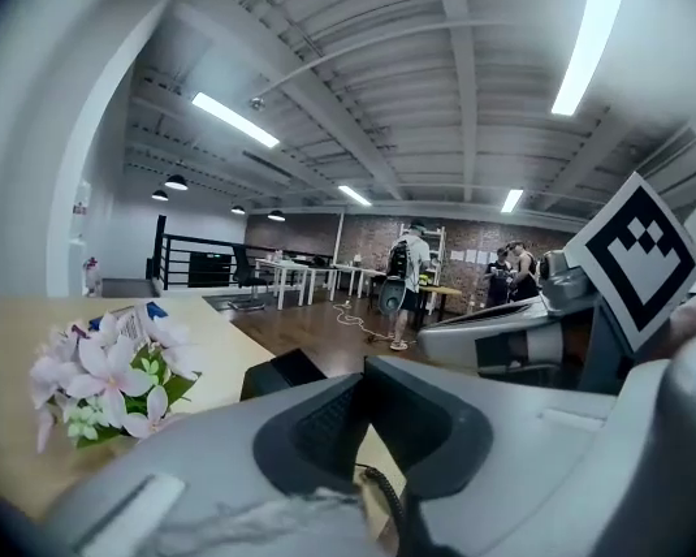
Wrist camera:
Prompt: Let me know the depth of the point at (327, 184).
(A) 103 cm
(B) 1032 cm
(C) 478 cm
(D) 221 cm
Response: (C)

Prompt: Distance from camera: which is greater, the point at (331, 115) or the phone at (284, 371)?
(A) the phone at (284, 371)
(B) the point at (331, 115)
Response: (B)

Prompt: Quick one: the point at (379, 215) or the point at (275, 303), which is farther out from the camera?
(A) the point at (379, 215)
(B) the point at (275, 303)
Response: (A)

Prompt: From this vantage point, how far off is the point at (258, 225)?
(A) 556 cm
(B) 891 cm
(C) 346 cm
(D) 1430 cm
Response: (A)

